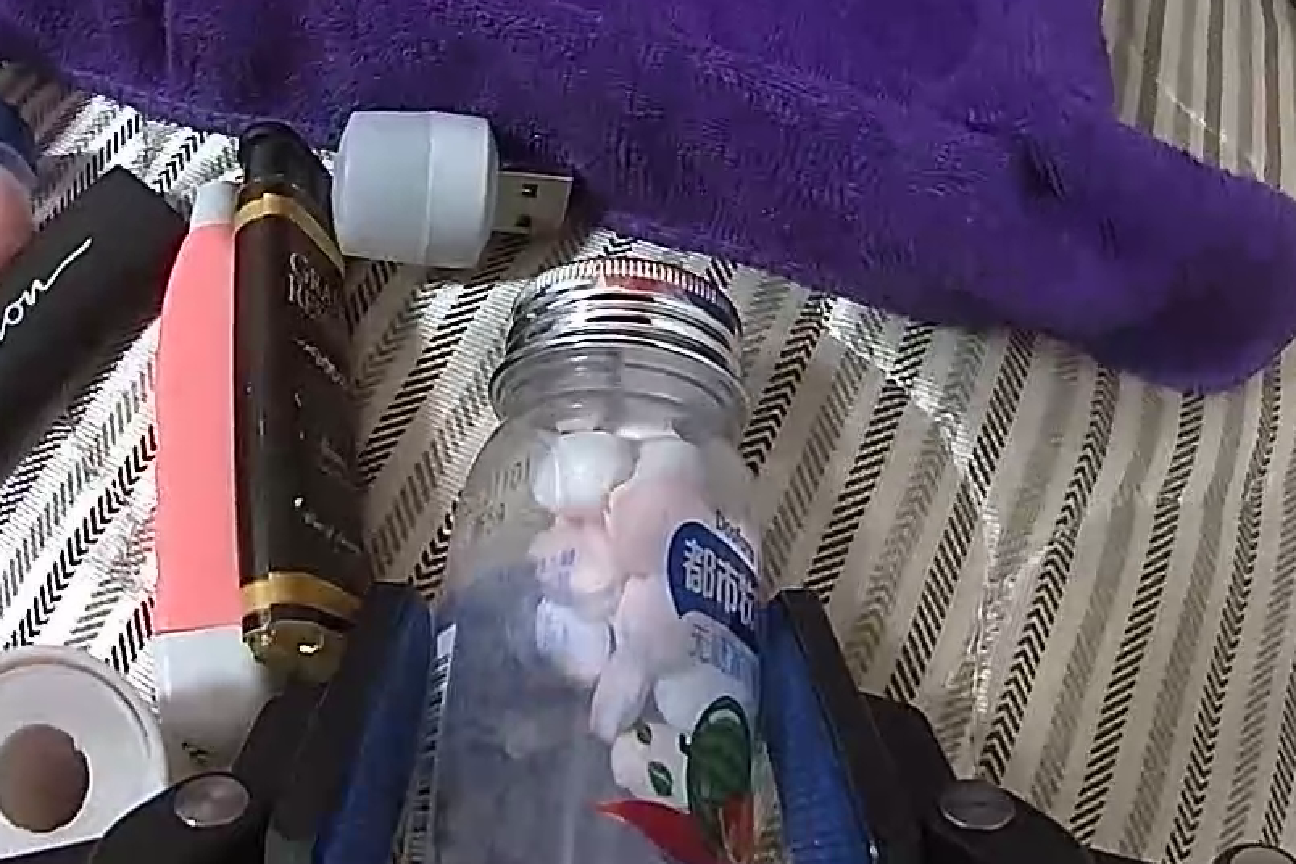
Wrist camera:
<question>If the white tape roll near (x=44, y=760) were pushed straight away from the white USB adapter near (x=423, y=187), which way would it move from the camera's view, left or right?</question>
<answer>left</answer>
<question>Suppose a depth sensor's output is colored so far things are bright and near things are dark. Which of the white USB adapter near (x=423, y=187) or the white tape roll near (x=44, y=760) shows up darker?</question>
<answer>the white tape roll</answer>
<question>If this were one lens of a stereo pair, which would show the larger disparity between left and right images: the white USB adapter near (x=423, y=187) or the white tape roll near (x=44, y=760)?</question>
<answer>the white tape roll</answer>
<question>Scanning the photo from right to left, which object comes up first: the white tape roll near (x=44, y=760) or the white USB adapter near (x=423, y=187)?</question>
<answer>the white USB adapter</answer>
